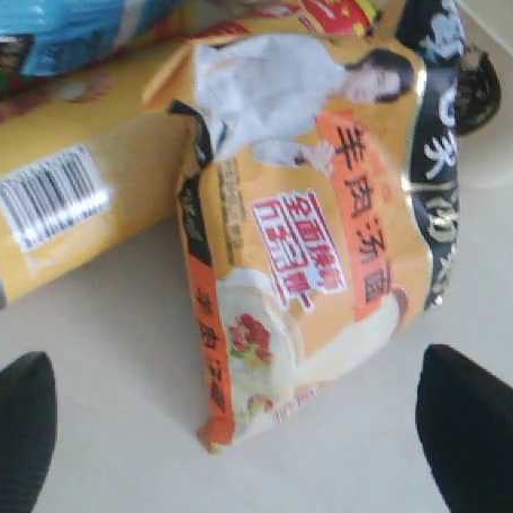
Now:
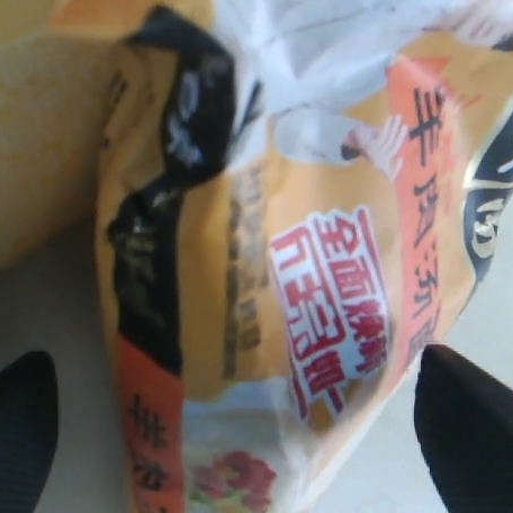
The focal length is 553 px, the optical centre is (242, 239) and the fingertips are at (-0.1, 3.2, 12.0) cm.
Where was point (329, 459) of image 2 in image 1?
[314, 347]
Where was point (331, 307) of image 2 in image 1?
[298, 246]
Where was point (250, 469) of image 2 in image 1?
[254, 328]
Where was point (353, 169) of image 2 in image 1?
[303, 170]
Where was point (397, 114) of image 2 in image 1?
[325, 140]
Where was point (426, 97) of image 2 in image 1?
[347, 131]
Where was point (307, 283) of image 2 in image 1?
[281, 230]
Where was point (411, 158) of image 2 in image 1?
[339, 164]
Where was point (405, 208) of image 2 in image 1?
[340, 192]
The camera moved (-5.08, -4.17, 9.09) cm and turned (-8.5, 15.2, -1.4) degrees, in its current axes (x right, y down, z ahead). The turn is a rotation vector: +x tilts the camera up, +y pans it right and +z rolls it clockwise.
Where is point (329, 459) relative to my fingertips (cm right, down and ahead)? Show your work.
Same point in image 1: (314, 347)
Lens distortion: small
Corrected for the turn = (314, 347) rotated by (8.5, -15.2, 1.4) degrees = (165, 263)
Parallax in y = 263 - 459 = -196 px
Pixels from centre = 263 - 239 = 24 px
Depth = (focal length × move down - pixels from centre × move ahead) / parallax = (553 × (-4.17) - 24 × 9.09) / (-196) = (-2306.01 - 218.16) / (-196) = -2524.17 / (-196) = 12.9 cm
Right of the camera = (x - centre x) × depth / focal length = (329 - 242) × 12.9 / 553 = 2.0 cm
Down from the camera = (y - centre y) × depth / focal length = (459 - 239) × 12.9 / 553 = 5.1 cm
From the fingertips = (right, down, depth) - fingertips = (2.0, 5.1, 12.9) - (-0.1, 3.2, 12.0) = (2.1, 1.9, 0.9) cm
Between the fingers? no
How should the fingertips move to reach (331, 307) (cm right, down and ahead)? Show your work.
Same point in image 1: (298, 246)
Lens distortion: small
Corrected for the turn = (298, 246) rotated by (8.5, -15.2, 1.4) degrees = (151, 162)
Parallax in x = 151 - 331 = -180 px
Pixels from centre = 151 - 242 = -91 px
Depth = (focal length × move right - pixels from centre × move ahead) / parallax = (553 × (-5.08) - (-91) × 9.09) / (-180) = (-2809.24 - (-827.19)) / (-180) = -1982.05 / (-180) = 11.0 cm
Right of the camera = (x - centre x) × depth / focal length = (331 - 242) × 11.0 / 553 = 1.8 cm
Down from the camera = (y - centre y) × depth / focal length = (307 - 239) × 11.0 / 553 = 1.4 cm
From the fingertips = (right, down, depth) - fingertips = (1.8, 1.4, 11.0) - (-0.1, 3.2, 12.0) = (1.9, -1.8, -1.0) cm
Between the fingers? no
